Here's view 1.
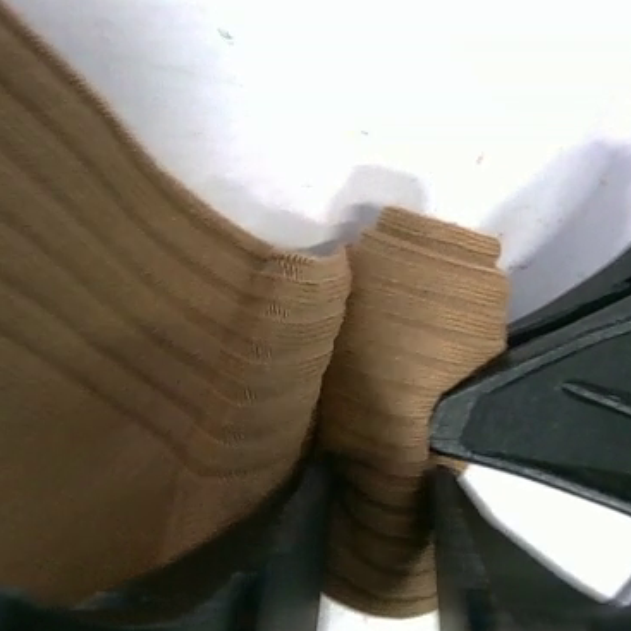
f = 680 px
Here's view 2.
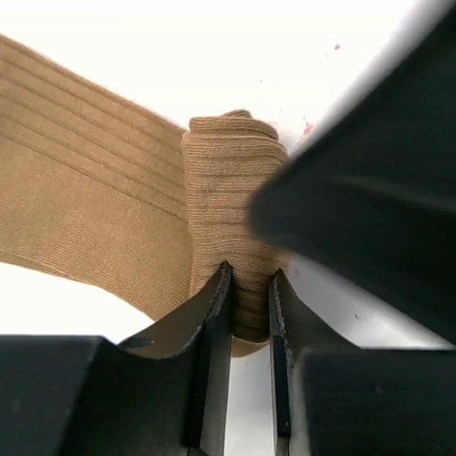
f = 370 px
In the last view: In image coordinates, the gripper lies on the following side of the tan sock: right.
